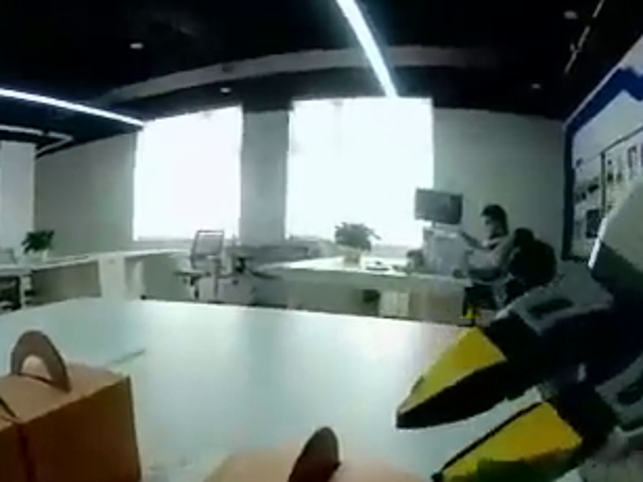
Input: Estimate how far from the lens point (442, 307) is.
Options: 174 cm | 245 cm
Output: 245 cm
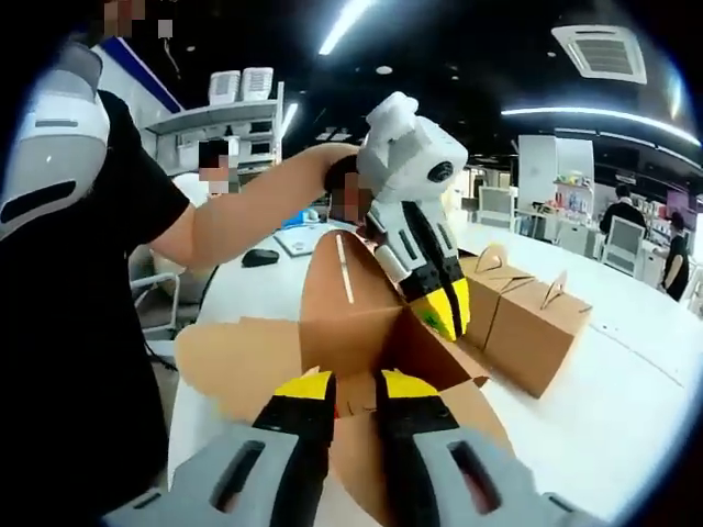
Input: Estimate how far from the lens point (400, 277) is.
Options: 9 cm | 33 cm | 63 cm | 17 cm
Output: 17 cm
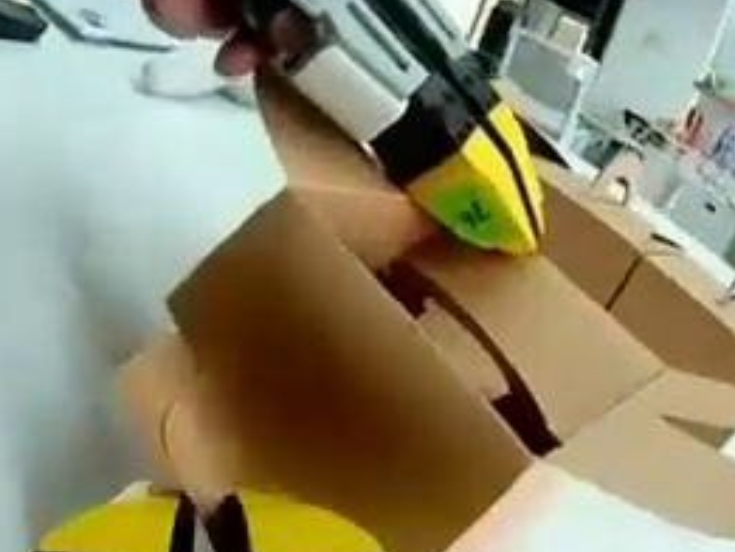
Input: Estimate how far from the lens the box at (339, 364) is.
Options: 12 cm | 26 cm
Output: 12 cm
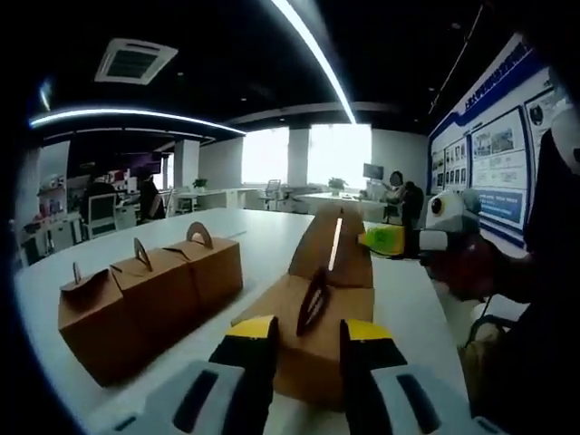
Input: Estimate how far from the lens the brown paper box at (308, 358) is.
Options: 10 cm | 6 cm
Output: 10 cm
